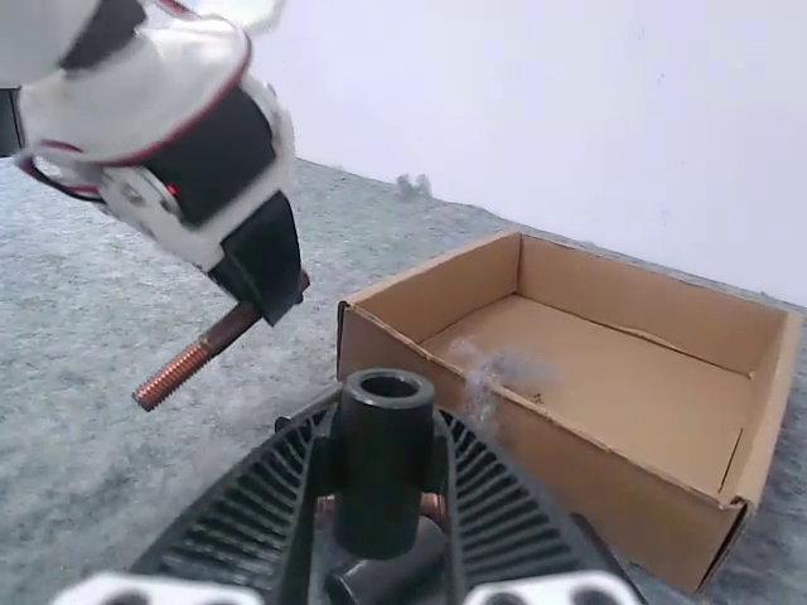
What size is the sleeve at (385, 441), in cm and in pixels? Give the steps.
Actual size ~ 3.7 cm
Opposite edges: (372, 559), (393, 370)
Size in pixels = sqrt((393 - 372)**2 + (559 - 370)**2) = 190 px
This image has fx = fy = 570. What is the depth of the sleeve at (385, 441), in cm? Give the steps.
Depth = focal length * actual size / size in pixels = 570 * 3.7 / 190 = 11.1 cm
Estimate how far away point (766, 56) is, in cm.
34.7
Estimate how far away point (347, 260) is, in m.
0.374
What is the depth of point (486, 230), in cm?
45.0
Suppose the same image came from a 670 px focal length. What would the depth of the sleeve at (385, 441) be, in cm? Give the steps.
Depth = focal length * actual size / size in pixels = 670 * 3.7 / 190 = 13.0 cm
